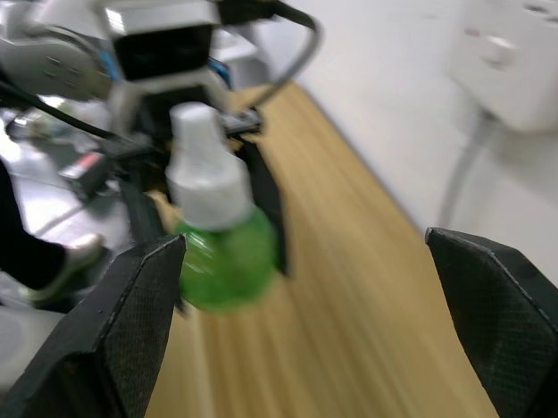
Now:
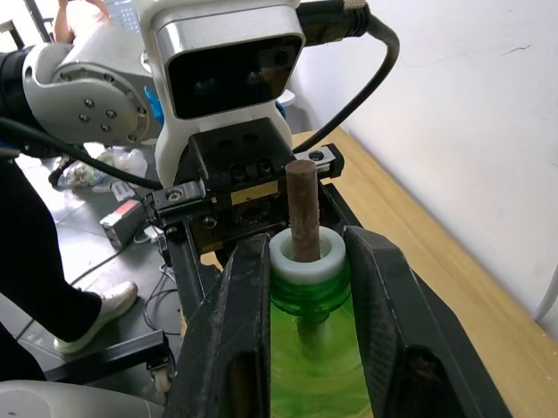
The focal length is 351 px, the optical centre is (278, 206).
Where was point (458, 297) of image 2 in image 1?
[376, 234]
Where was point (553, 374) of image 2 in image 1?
hidden
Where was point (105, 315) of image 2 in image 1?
[72, 265]
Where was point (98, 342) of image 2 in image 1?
[66, 290]
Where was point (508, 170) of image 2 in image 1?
[423, 125]
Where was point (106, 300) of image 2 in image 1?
[71, 250]
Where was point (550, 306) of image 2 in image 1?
hidden
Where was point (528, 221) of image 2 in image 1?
[436, 169]
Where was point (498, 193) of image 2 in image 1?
[416, 145]
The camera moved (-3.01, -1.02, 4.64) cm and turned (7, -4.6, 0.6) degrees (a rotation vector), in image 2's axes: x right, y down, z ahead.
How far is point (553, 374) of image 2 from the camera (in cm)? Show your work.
Same point in image 1: hidden, so can't triangulate
Depth ≈ 27.2 cm
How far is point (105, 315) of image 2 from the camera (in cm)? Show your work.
Same point in image 1: (72, 265)
Lens distortion: small
Corrected for the turn = (72, 265) rotated by (-7, 4.6, -0.6) degrees = (104, 309)
Parallax in y = 309 - 315 = -6 px, too small to triangulate
Depth ≈ 103.3 cm
